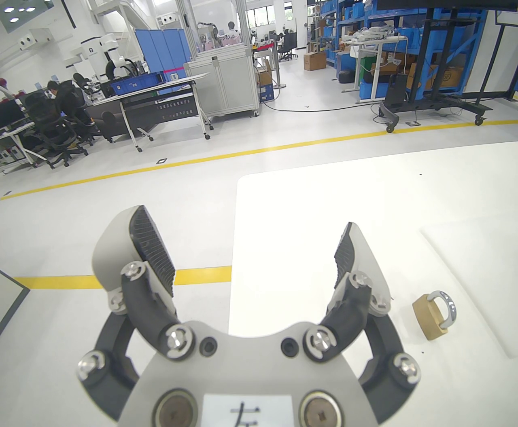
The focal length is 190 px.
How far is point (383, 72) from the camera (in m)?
2.493
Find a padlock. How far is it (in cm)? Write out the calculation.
Position in the image: (434, 326)
Edges: (426, 294), (446, 333)
Apparent span = √((446 − 426)² + (333 − 294)²) = 44 px
Actual span ≈ 4.4 cm
Depth = focal length × actual span ÷ apparent span = 190 × 4.4 ÷ 44 = 19.0 cm
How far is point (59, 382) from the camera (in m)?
0.826
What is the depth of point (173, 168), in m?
2.148
